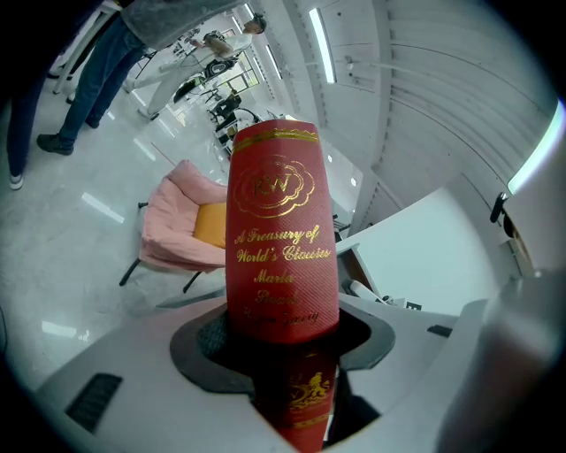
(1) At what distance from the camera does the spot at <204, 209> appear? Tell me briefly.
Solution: Estimated at 2.8 ft.
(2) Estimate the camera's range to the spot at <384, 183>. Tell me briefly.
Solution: Estimated at 7.8 ft.
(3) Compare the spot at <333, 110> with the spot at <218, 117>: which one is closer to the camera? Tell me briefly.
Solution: Going with the spot at <333, 110>.
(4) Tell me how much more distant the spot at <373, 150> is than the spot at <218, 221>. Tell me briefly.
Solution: by 4.1 ft
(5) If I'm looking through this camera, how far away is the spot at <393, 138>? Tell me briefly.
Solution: 5.0 ft from the camera.
